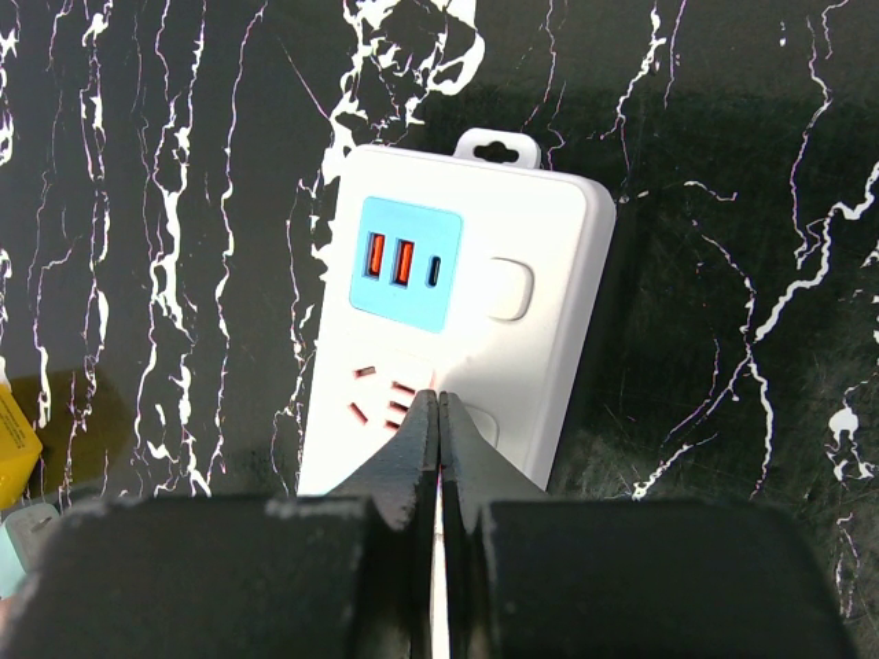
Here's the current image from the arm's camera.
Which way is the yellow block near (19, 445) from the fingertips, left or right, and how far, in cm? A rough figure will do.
25 centimetres left.
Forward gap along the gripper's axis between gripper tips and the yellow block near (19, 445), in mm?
76 millimetres.
